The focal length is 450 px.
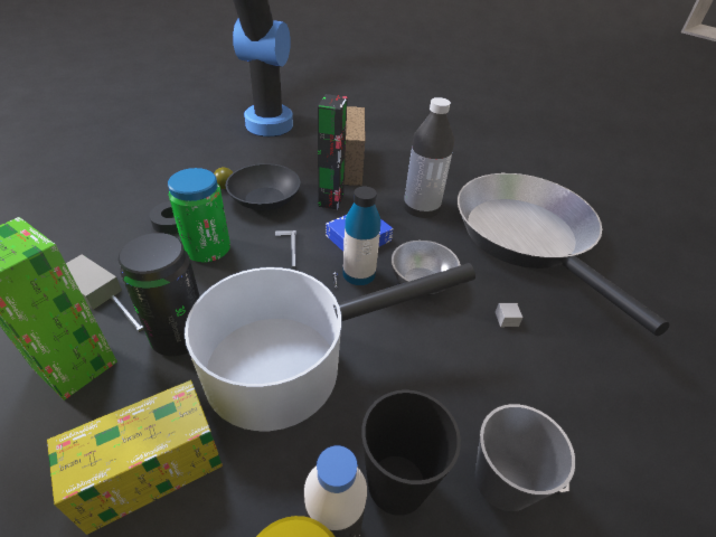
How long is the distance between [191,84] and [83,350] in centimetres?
90.0

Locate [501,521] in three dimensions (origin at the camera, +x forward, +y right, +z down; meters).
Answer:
(0.453, 0.144, 0.253)

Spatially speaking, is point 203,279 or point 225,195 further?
point 225,195

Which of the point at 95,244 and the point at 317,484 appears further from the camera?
the point at 95,244

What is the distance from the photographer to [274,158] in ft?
3.09

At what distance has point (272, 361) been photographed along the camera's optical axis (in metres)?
0.57

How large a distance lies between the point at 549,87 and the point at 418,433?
1.20 meters

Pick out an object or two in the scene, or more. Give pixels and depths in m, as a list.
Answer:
- box (131,458): 0.404 m
- jar (199,214): 0.636 m
- pot (281,340): 0.597 m

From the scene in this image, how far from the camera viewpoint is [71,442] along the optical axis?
412 millimetres

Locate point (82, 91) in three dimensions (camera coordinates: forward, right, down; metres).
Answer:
(1.129, -0.686, -0.441)

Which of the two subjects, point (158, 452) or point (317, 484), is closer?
point (317, 484)

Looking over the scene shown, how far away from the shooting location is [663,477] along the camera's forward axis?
0.49 m

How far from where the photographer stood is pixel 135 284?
0.48 m

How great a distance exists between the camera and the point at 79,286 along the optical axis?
61.5cm

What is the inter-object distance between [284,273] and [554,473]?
1.197 ft

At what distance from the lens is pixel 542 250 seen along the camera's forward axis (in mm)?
763

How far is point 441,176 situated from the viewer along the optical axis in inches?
30.09

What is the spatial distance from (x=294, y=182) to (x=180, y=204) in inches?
9.98
